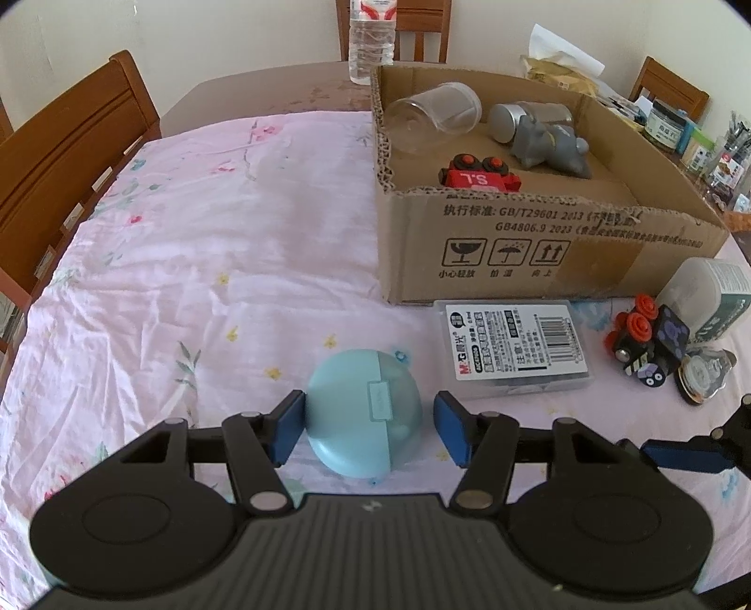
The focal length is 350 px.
Sliding the camera sideways to centre the grey toy, which way should it move, right or left?

Right.

On a centred gripper, which side is a bumper pad against the cardboard box at column 530, row 244 least needed, left or right?

Left.

